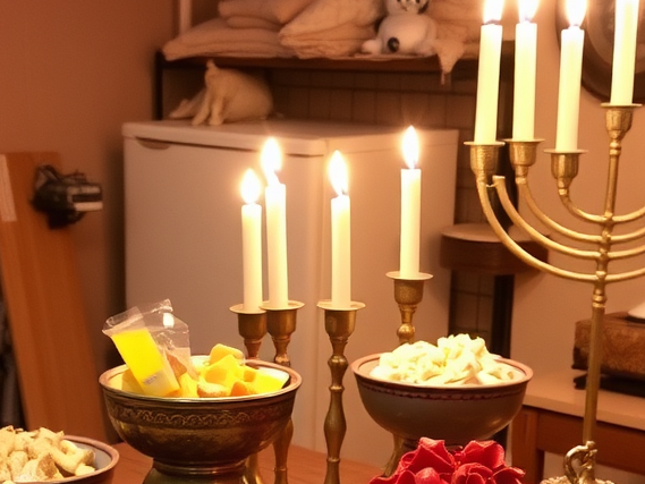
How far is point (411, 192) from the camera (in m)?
1.940
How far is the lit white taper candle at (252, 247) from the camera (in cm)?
190.3
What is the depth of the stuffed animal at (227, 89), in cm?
490.2
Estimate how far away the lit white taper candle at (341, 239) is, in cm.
188.1
